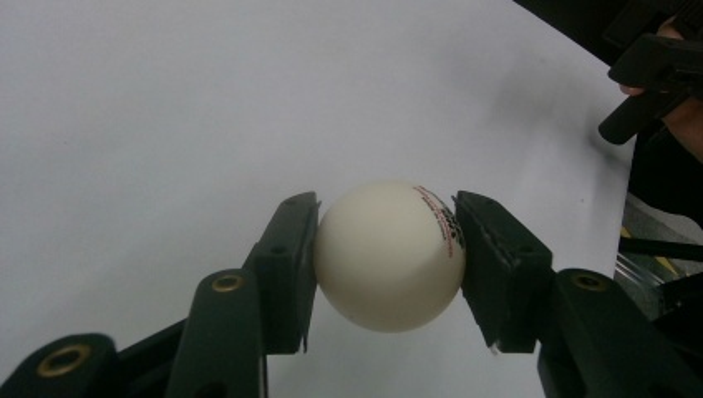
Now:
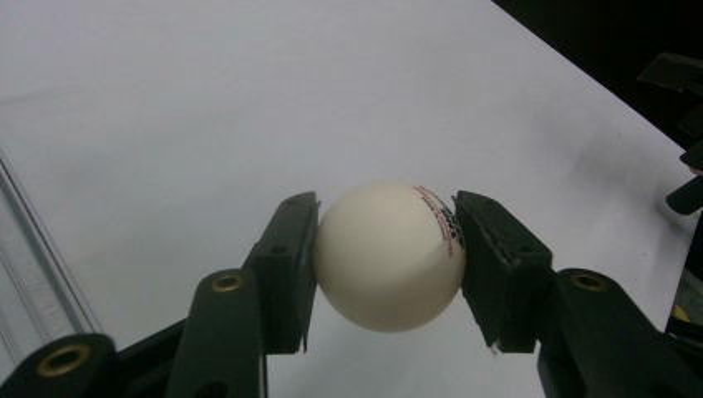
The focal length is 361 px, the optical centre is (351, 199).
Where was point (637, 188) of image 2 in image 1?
[567, 119]
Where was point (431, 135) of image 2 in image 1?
[299, 87]
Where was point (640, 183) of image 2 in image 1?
[570, 113]
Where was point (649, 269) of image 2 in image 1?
[588, 217]
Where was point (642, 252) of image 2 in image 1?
[579, 197]
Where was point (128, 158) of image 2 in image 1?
out of view
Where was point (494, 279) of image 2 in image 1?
on the gripper
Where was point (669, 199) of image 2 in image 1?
[601, 128]
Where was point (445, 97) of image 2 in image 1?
[319, 35]
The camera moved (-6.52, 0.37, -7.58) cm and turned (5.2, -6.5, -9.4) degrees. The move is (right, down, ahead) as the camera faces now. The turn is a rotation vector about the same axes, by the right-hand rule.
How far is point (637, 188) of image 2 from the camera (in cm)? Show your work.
Match in image 1: (567, 119)
Lens distortion: small
With the camera's turn undone = (567, 119) rotated by (-5.2, 6.5, 9.4) degrees = (632, 190)
Parallax in x = 632 - 637 = -5 px, too small to triangulate
Depth ≈ 36.6 cm
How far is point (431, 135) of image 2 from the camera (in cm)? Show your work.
Match in image 1: (299, 87)
Lens distortion: small
With the camera's turn undone = (299, 87) rotated by (-5.2, 6.5, 9.4) degrees = (357, 119)
Parallax in x = 357 - 431 = -74 px
Pixels from centre = 357 - 351 = 6 px
Depth = (focal length * move right - pixels from centre * move ahead) / parallax = (361 * (-6.52) - 6 * (-7.58)) / (-74) = (-2353.72 - (-45.48)) / (-74) = -2308.24 / (-74) = 31.2 cm
